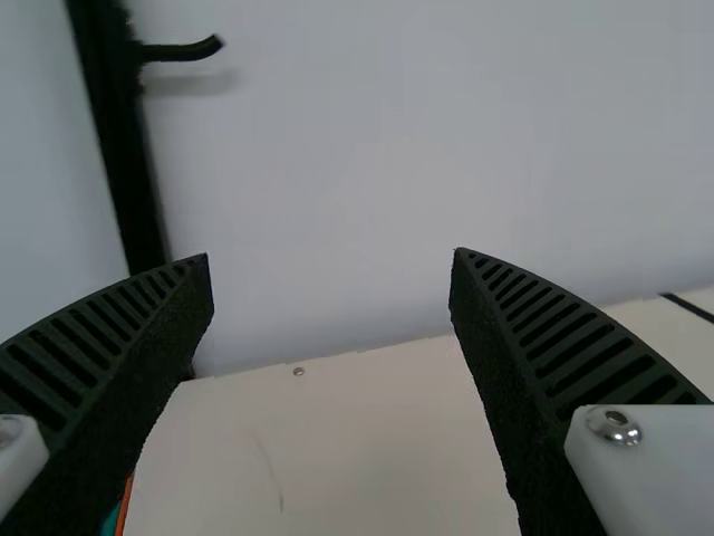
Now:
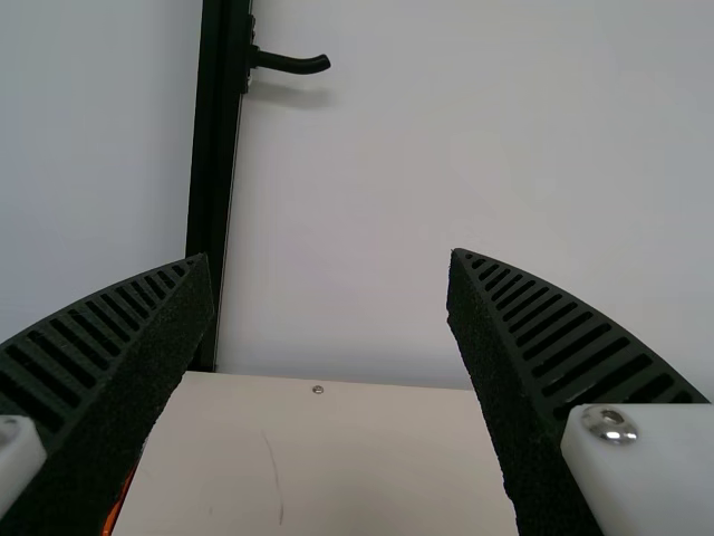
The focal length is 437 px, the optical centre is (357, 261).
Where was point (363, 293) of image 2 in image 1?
[320, 267]
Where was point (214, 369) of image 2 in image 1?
[194, 374]
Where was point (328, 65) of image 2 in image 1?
[220, 45]
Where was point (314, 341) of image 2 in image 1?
[284, 325]
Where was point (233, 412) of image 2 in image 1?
[217, 416]
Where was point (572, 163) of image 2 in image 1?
[497, 88]
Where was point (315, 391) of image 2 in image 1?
[296, 374]
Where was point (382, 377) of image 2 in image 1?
[361, 343]
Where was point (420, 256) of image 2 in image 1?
[367, 217]
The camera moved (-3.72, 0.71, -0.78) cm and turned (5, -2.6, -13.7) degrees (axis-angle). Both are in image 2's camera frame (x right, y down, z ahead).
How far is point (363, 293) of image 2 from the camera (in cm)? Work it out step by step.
Match in image 1: (320, 267)
Lens distortion: small
Without the rotation = (320, 267) rotated by (-5, 2.6, 13.7) degrees = (335, 298)
Parallax in x = 335 - 363 = -28 px
Pixels from centre = 335 - 357 = -22 px
Depth = (focal length × move right - pixels from centre × move ahead) / parallax = (437 × (-3.72) - (-22) × (-0.78)) / (-28) = (-1625.64 - 17.16) / (-28) = -1642.8 / (-28) = 58.7 cm
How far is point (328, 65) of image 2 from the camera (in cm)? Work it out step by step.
Match in image 1: (220, 45)
Lens distortion: small
Without the rotation = (220, 45) rotated by (-5, 2.6, 13.7) degrees = (294, 70)
Parallax in x = 294 - 328 = -34 px
Pixels from centre = 294 - 357 = -63 px
Depth = (focal length × move right - pixels from centre × move ahead) / parallax = (437 × (-3.72) - (-63) × (-0.78)) / (-34) = (-1625.64 - 49.14) / (-34) = -1674.78 / (-34) = 49.3 cm
